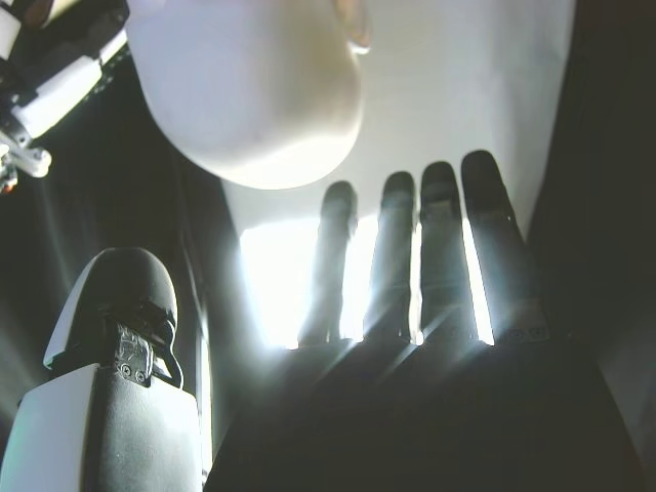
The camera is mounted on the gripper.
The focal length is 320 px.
### Pixel (231, 70) and pixel (576, 115): how much farther off is the second one?
a: 2.3 cm
b: 11.0 cm
c: 5.0 cm
d: 24.0 cm
d

### Quick one: pixel (414, 133) nearer the lens than pixel (240, 41)?
a: No
b: Yes
a

### Depth estimate for pixel (228, 47), please.
a: 18.2 cm
b: 37.7 cm
a

### Next, the distance between pixel (228, 47) and pixel (256, 252).
a: 138.6 cm
b: 209.3 cm
c: 91.8 cm
d: 60.8 cm
d

### what depth is pixel (256, 252) at
a: 35.9 cm
b: 75.9 cm
c: 52.2 cm
b

